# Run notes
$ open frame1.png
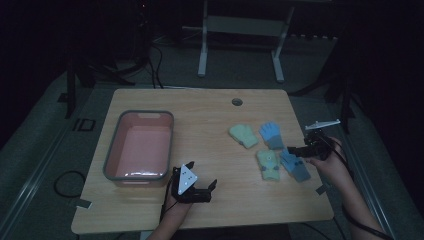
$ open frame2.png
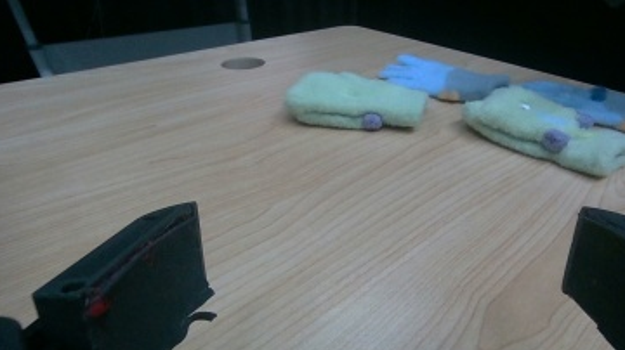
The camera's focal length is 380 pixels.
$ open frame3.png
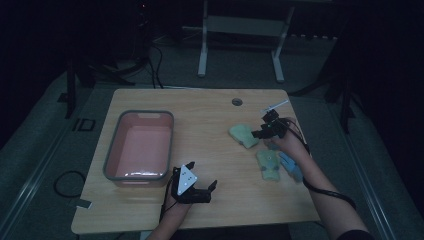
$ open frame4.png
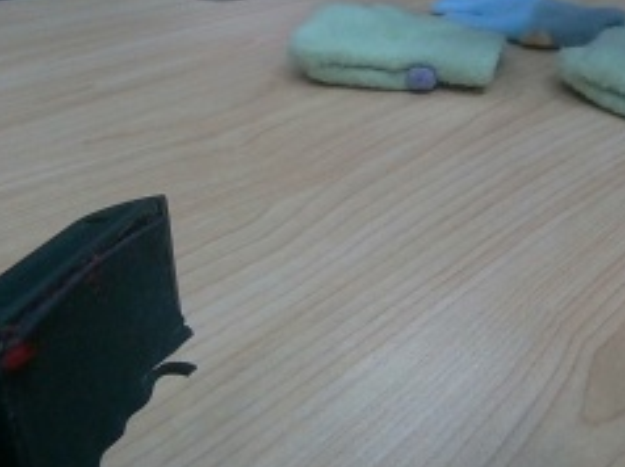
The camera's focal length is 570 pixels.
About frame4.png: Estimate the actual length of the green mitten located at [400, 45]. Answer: 4.3 inches.
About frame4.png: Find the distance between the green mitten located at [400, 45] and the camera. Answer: 11.7 inches.
